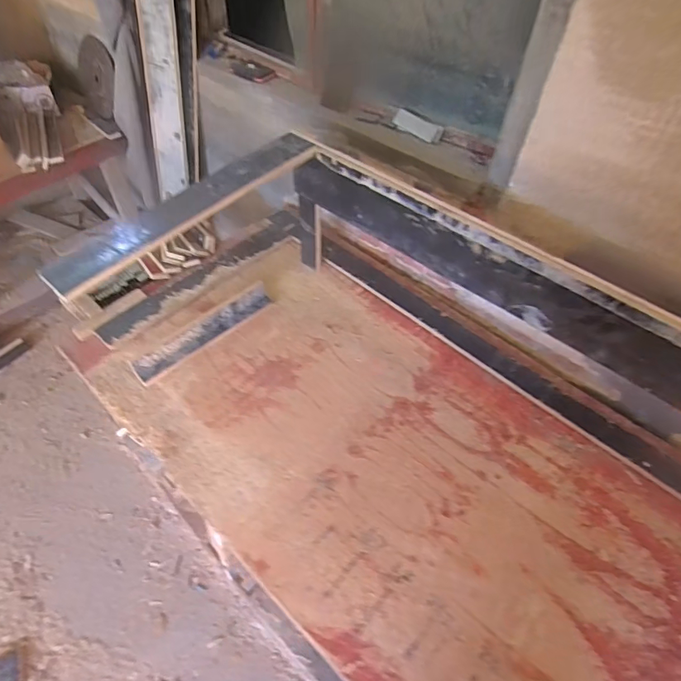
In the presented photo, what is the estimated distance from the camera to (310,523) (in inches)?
33.75

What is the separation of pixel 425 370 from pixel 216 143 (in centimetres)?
108.9

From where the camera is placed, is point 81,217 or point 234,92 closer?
point 234,92

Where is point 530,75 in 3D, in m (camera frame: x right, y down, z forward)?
(0.336, -0.469, 0.788)

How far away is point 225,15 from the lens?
1.484m

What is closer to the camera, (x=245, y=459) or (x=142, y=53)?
(x=245, y=459)

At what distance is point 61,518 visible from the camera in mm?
1489

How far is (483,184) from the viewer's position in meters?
0.977

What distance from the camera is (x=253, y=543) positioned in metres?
0.837

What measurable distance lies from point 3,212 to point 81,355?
1506 millimetres

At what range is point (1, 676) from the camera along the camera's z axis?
120.9cm

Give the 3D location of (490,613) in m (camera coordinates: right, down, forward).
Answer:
(0.259, 0.471, 0.770)

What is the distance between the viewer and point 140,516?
149.2 centimetres

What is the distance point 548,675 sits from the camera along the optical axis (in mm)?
716

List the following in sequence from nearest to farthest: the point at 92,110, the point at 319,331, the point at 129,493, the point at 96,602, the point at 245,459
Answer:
1. the point at 245,459
2. the point at 319,331
3. the point at 96,602
4. the point at 129,493
5. the point at 92,110

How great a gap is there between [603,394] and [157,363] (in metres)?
1.069

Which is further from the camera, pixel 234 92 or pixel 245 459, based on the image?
pixel 234 92

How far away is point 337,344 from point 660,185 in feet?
2.342

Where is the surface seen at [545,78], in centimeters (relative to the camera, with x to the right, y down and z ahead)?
(35.5, -45.3, 77.0)

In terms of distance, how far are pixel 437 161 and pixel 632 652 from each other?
1.031m

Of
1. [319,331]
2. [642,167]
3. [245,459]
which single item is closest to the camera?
[642,167]

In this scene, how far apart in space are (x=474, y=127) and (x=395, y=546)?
937 millimetres

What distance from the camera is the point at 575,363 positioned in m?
1.089
